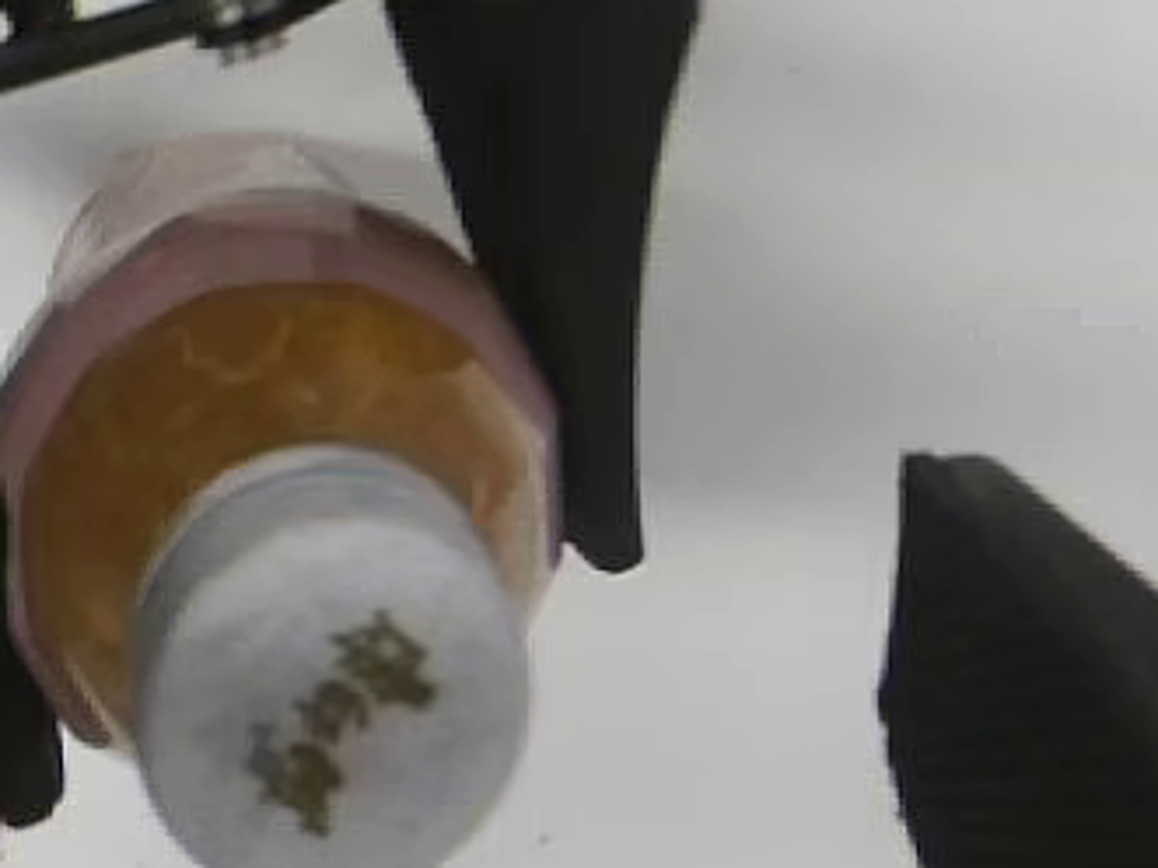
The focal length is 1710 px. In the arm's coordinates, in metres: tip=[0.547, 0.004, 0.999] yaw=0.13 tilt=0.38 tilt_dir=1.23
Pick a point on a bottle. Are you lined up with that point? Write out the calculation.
Bottle: pixel (274, 425)
Going straight down, the gripper lands at: (450, 577)
Gap right in the image ≈ -0.010 m
Gap up in the image ≈ 0.005 m
Image right, in the arm's axes = (cos(yaw), sin(yaw)) = (cos(0.13), sin(0.13)) = (0.992, 0.130)
Image up, in the arm's axes = (-sin(yaw), cos(yaw)) = (-0.130, 0.992)
Move = gap right * image right + gap up * image up = -0.010 * (0.992, 0.130) + 0.005 * (-0.130, 0.992) = (-0.011, 0.004) m
New position = tip + move = (0.547, 0.004) + (-0.011, 0.004) = (0.536, 0.008) m
Distance to move = sqrt((-0.011)^2 + 0.004^2) = 0.012 m
Lined up (within 0.02 m)? 0.012 < 0.02, so yes
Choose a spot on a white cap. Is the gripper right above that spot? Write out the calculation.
White cap: pixel (327, 649)
Going straight down, the gripper lands at: (450, 577)
Gap right in the image ≈ -0.010 m
Gap up in the image ≈ -0.005 m
Image right, in the arm's axes = (cos(yaw), sin(yaw)) = (cos(0.13), sin(0.13)) = (0.992, 0.130)
Image up, in the arm's axes = (-sin(yaw), cos(yaw)) = (-0.130, 0.992)
Move = gap right * image right + gap up * image up = -0.010 * (0.992, 0.130) + (-0.005) * (-0.130, 0.992) = (-0.009, -0.006) m
New position = tip + move = (0.547, 0.004) + (-0.009, -0.006) = (0.538, -0.002) m
Distance to move = sqrt((-0.009)^2 + (-0.006)^2) = 0.011 m
Lined up (within 0.02 m)? 0.011 < 0.02, so yes
